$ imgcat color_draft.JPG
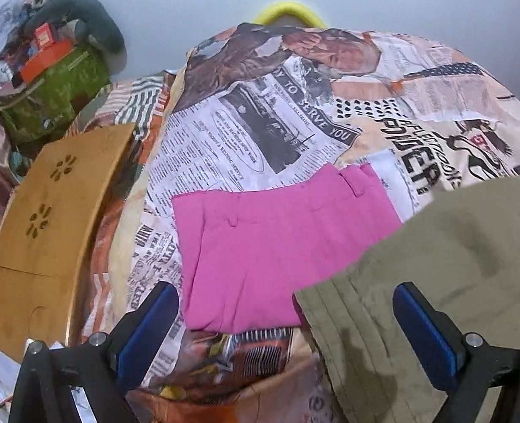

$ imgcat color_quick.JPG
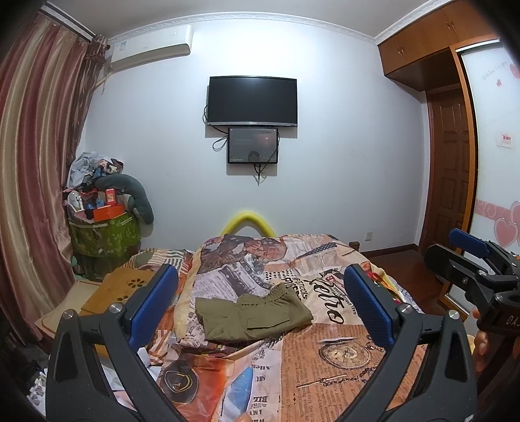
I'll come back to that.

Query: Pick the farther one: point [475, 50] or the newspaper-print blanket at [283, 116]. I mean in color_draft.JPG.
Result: point [475, 50]
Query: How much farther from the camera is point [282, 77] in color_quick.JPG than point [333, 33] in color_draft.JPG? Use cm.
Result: 95.3
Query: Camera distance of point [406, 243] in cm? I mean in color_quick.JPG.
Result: 205.4
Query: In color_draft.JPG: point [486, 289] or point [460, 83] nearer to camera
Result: point [486, 289]
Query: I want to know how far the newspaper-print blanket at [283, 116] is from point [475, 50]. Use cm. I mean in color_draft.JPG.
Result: 155.4
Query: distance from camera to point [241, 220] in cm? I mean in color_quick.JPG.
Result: 169.6
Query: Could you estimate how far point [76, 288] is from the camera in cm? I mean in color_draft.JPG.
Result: 29.9
